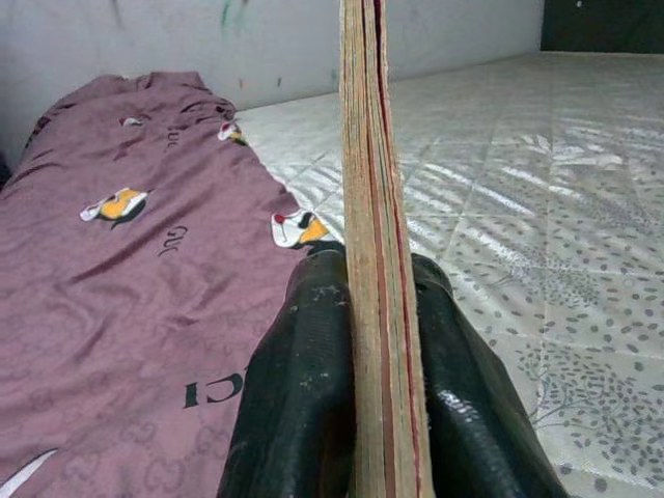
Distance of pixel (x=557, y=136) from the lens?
The photo places pixel (x=557, y=136) at a depth of 68.7 cm.

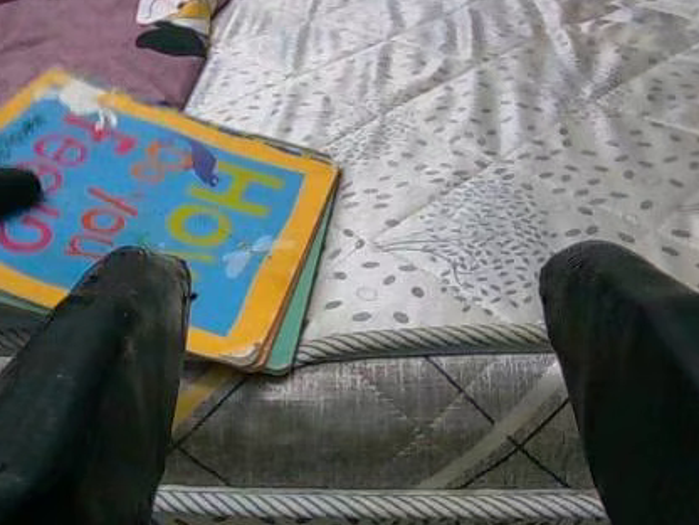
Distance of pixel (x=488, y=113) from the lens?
The photo places pixel (x=488, y=113) at a depth of 43.7 cm.

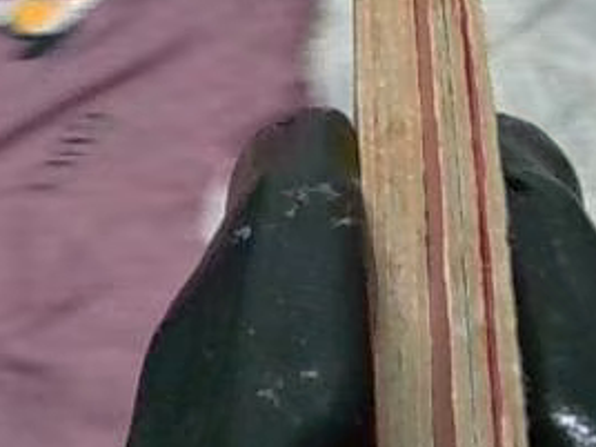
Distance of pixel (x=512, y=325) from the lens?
The photo places pixel (x=512, y=325) at a depth of 6.5 cm.

